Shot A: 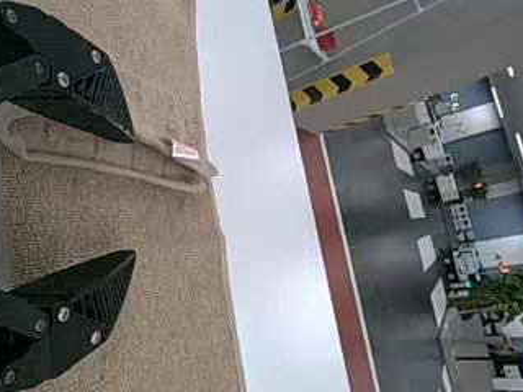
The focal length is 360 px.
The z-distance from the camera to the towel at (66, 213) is 0.20 m.
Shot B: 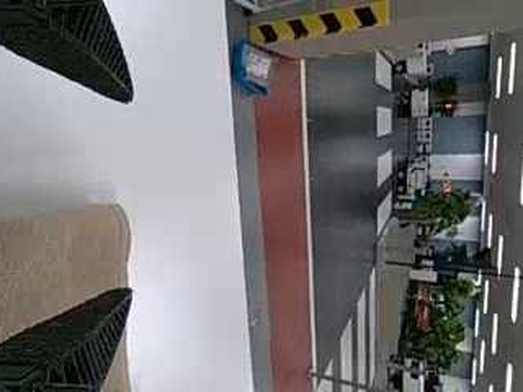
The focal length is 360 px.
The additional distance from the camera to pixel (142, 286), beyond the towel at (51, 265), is 0.11 m.
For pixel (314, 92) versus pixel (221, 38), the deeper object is pixel (314, 92).
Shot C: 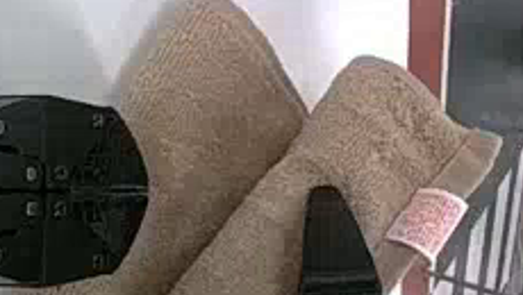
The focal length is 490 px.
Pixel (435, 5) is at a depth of 2.79 m.
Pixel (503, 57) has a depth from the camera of 4.25 m.
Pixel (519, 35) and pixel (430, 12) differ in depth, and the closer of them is pixel (430, 12).
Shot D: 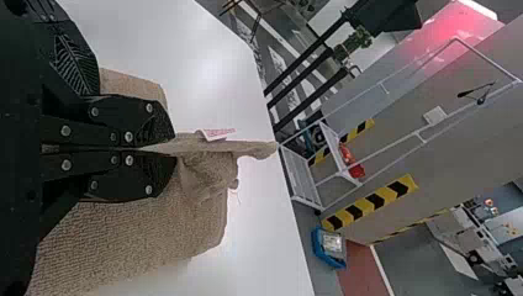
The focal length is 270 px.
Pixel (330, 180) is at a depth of 2.32 m.
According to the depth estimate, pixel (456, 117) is 1.82 m from the camera.
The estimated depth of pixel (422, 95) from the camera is 2.06 m.
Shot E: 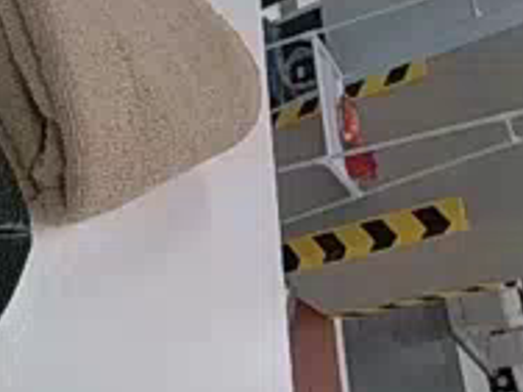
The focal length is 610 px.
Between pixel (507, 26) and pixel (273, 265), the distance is 2.17 m.
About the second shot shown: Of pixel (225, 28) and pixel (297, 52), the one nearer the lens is pixel (225, 28).
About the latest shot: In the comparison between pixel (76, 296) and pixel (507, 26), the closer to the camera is pixel (76, 296).
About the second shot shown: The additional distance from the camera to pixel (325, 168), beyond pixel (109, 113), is 3.47 m.
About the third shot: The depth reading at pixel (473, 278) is 4.83 m.
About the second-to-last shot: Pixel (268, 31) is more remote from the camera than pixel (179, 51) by 4.61 m.
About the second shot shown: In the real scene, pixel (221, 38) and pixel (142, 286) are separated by 0.31 m, point to point.
